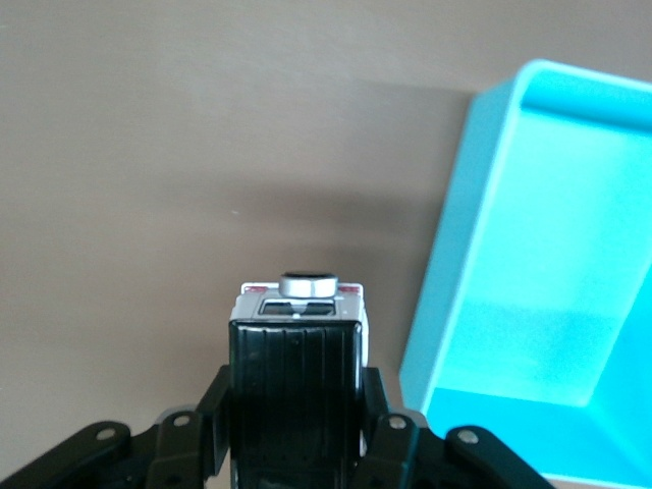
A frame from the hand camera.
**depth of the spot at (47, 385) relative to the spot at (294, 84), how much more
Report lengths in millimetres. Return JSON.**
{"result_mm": 74}

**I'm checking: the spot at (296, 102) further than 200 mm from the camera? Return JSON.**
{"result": true}

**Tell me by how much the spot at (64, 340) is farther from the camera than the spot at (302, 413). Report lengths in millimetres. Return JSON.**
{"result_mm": 271}

